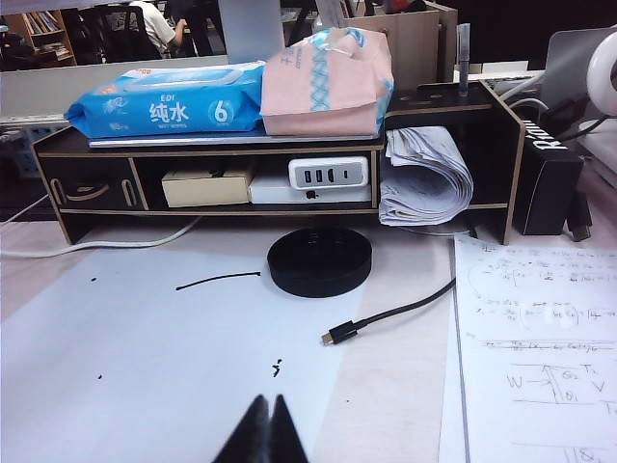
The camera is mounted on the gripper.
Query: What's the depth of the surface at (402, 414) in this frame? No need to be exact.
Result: 27 cm
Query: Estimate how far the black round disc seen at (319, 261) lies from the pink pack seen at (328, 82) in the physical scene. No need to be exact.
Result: 17 cm
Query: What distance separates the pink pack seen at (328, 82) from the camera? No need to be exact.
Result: 40 cm
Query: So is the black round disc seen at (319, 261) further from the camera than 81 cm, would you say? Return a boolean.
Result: False
